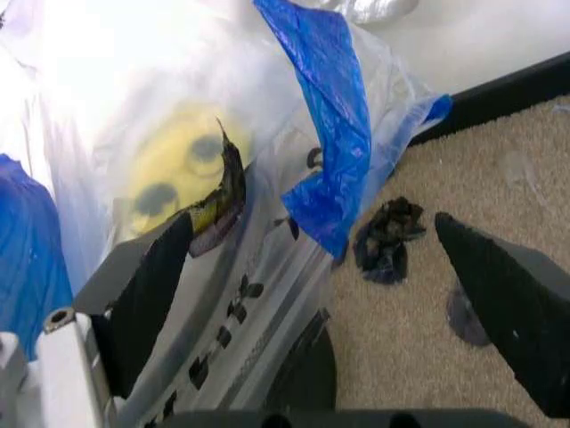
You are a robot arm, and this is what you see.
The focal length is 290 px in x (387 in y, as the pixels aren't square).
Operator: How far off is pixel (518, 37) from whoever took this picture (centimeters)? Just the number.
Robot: 35.9
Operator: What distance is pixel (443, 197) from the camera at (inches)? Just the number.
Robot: 16.0
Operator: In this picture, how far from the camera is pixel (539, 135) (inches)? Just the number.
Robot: 15.2
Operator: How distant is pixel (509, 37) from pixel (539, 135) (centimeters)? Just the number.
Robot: 10.7
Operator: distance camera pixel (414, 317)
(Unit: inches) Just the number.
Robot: 13.9
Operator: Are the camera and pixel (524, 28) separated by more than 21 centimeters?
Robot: Yes.
